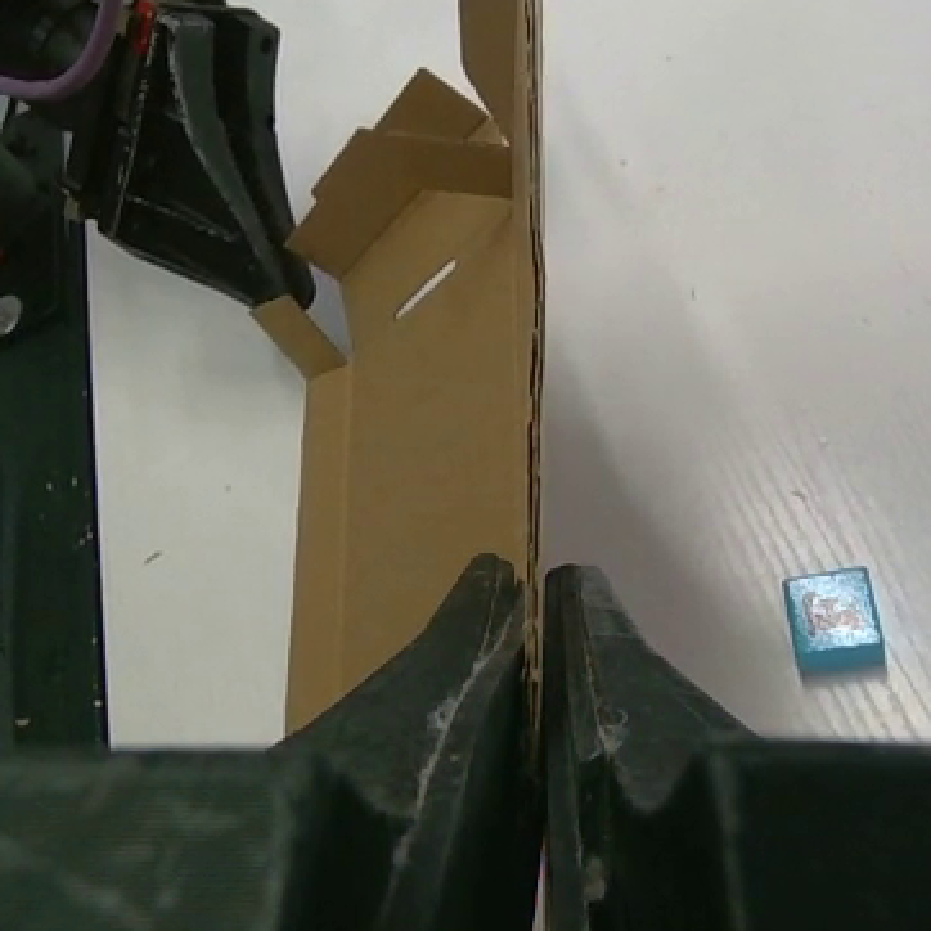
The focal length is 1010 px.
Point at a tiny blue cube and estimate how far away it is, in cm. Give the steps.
Pixel: (837, 633)
Edge pixels: (827, 575), (843, 669)
Size in pixels = sqrt((843 - 827)^2 + (669 - 575)^2) = 95 px
True size ≈ 3.1 cm
Depth = focal length * true size / size in pixels = 1010 * 3.1 / 95 = 33.0 cm
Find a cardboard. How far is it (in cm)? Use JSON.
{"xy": [420, 425], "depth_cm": 36.4}
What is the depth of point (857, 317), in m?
0.405
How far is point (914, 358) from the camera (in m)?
0.390
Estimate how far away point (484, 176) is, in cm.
36.5
